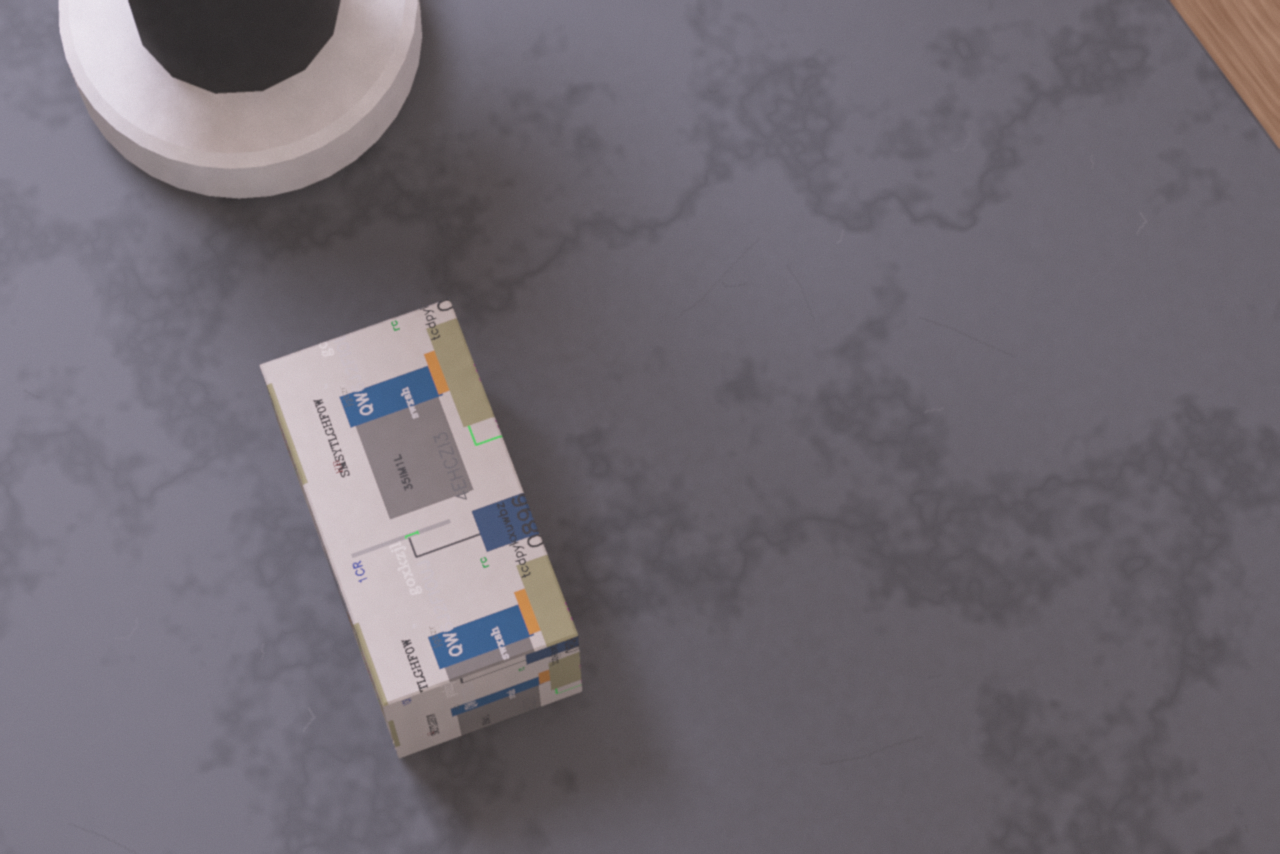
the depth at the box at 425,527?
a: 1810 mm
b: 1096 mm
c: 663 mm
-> b
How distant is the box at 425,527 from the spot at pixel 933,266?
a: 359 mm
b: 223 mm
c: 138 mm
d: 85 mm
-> b
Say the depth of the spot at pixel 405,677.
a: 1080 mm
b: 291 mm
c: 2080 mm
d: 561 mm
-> a
